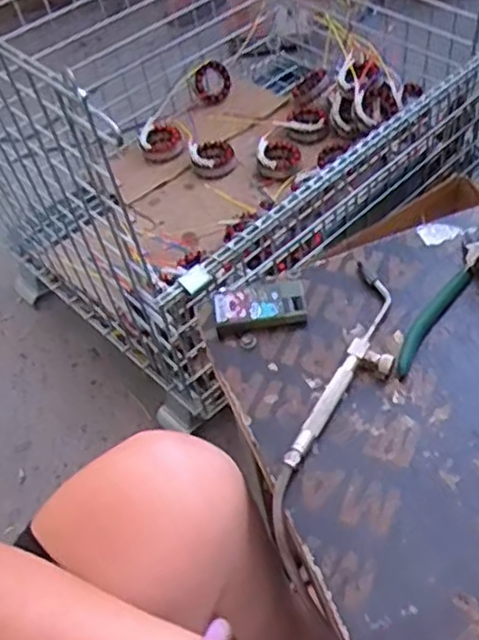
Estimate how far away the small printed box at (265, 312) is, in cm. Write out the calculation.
Endpoints: (214, 315), (304, 299)
Physical size ≈ 6.8 cm
Size in the image = sqrt((304 - 214)^2 + (315 - 299)^2) = 91 px
Focal length ≈ 660 px
Distance from the camera = focal length * physical size / size in the image = 660 * 6.8 / 91 = 49.3 cm
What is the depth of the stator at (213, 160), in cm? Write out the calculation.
Endpoints: (190, 161), (237, 160)
Physical size ≈ 9.3 cm
Size in the image = sqrt((237 - 190)^2 + (161 - 160)^2) = 47 px
Distance from the camera = focal length * physical size / size in the image = 660 * 9.3 / 47 = 130.6 cm
